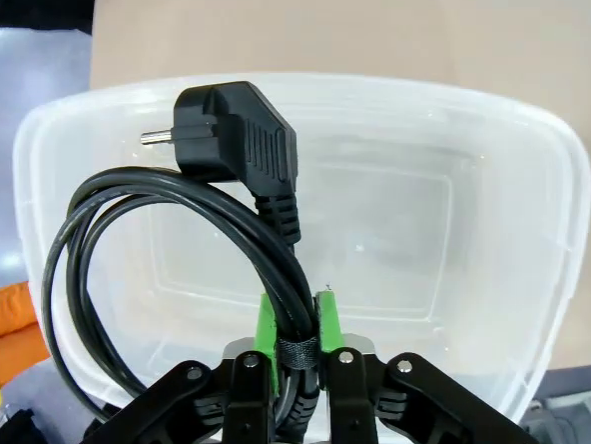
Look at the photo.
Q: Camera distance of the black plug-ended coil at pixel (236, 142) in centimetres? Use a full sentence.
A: From the viewpoint of this photo, the black plug-ended coil at pixel (236, 142) is 11.5 cm away.
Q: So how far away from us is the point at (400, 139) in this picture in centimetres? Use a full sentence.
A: In this image, the depth of the point at (400, 139) is roughly 24.8 cm.
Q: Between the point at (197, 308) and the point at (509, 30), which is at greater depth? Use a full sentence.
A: In this photo, of the point at (197, 308) and the point at (509, 30), the more distant one is the point at (197, 308).
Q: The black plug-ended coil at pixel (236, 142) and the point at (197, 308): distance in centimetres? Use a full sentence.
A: The distance of the black plug-ended coil at pixel (236, 142) from the point at (197, 308) is about 22.7 cm.
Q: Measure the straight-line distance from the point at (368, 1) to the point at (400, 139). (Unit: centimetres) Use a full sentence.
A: A straight line from the point at (368, 1) to the point at (400, 139) would be 10.7 cm long.
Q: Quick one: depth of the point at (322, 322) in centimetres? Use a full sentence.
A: Looking through the camera, the point at (322, 322) is about 12.8 cm away.
